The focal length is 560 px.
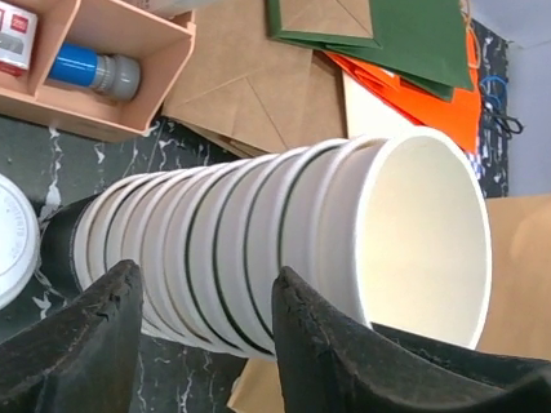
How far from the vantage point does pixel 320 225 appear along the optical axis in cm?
17.4

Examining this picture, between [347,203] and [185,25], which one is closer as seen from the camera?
[347,203]

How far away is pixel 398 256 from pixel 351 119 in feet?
1.146

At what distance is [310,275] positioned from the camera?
174 millimetres

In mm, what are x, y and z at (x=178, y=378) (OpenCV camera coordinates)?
(-79, 139, 445)

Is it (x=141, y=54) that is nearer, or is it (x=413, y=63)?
(x=141, y=54)

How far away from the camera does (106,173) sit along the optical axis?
411 mm

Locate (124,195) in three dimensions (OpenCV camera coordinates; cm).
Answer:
(-7.6, -0.6, 27.4)

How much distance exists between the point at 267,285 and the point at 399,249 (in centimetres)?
6.0

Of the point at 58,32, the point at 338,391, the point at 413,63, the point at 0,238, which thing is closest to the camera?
the point at 338,391

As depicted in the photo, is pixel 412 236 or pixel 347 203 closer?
pixel 347 203

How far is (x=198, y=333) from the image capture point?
229 millimetres

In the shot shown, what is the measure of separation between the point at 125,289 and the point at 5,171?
28.4 cm

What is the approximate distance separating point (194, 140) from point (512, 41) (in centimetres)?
68.5

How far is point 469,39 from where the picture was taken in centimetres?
68.8

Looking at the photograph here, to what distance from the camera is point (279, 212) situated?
187 mm

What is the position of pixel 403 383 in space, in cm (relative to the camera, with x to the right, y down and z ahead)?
(1.6, 2.2, 7.2)

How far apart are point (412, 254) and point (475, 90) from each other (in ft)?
1.740

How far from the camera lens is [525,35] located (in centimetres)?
92.4

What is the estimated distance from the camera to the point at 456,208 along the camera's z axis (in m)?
0.216

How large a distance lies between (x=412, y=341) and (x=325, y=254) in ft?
0.122

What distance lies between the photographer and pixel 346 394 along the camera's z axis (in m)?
0.069

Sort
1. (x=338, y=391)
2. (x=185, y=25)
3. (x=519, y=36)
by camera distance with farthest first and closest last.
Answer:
(x=519, y=36), (x=185, y=25), (x=338, y=391)
